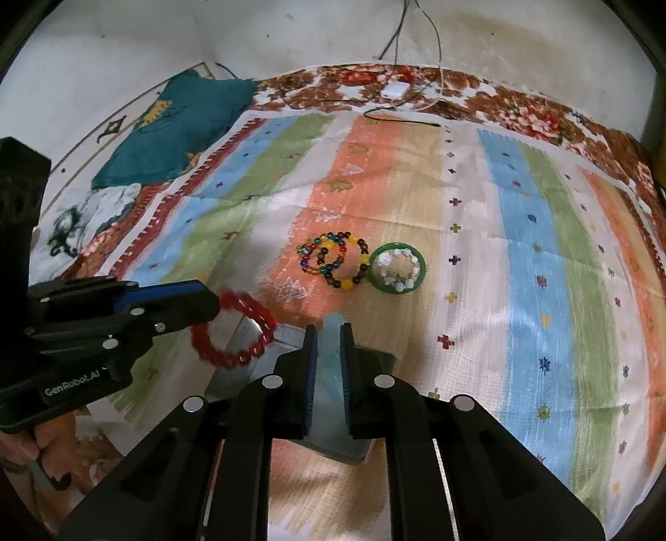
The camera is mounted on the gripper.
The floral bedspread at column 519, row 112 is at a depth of fifty-three centimetres.
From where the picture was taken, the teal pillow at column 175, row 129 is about fifty-six centimetres away.
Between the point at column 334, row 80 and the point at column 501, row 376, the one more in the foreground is the point at column 501, row 376.
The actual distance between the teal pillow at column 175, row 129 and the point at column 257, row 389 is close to seventy-nine centimetres.
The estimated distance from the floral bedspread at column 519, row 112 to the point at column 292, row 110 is seventy-four centimetres.
